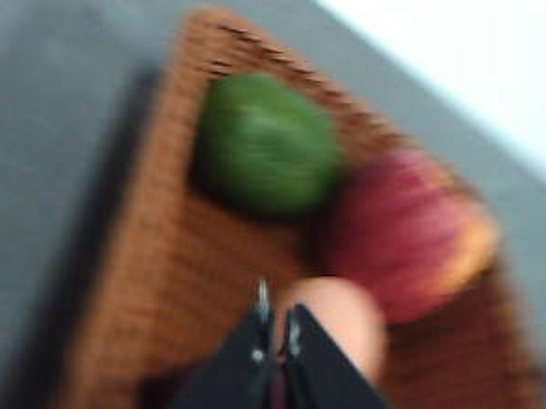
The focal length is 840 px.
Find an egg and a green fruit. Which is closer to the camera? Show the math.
Egg: pixel (345, 308), depth ≈ 30.1 cm
Green fruit: pixel (268, 150), depth ≈ 35.5 cm
Comparison: 30.1 < 35.5
Closer to the camera: egg
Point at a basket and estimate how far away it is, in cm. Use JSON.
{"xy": [185, 260], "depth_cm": 32.7}
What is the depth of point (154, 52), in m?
0.457
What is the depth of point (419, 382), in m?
0.368
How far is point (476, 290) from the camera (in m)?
0.400
